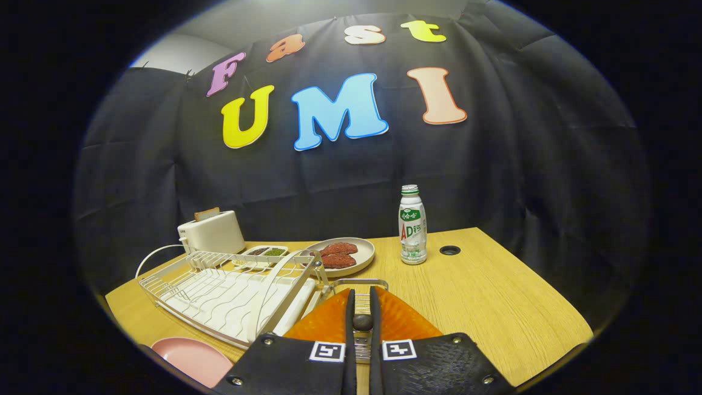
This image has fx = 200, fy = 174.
depth order pixel [457, 212] vs the white toaster @ [212, 231] - farther: Pixel [457, 212]
depth order the white drink bottle @ [412, 224] vs the table @ [491, 300] - farther: The white drink bottle
depth order pixel [451, 320] vs the white dish rack @ [224, 290] - farther: The white dish rack @ [224, 290]
depth order pixel [391, 199] vs pixel [470, 282] - farther: Pixel [391, 199]
depth order pixel [476, 241] vs pixel [350, 213] - farther: Pixel [350, 213]
pixel [509, 210] camera range: 55 cm
measured distance the white dish rack @ [224, 290] to the table @ [491, 300]: 52 cm
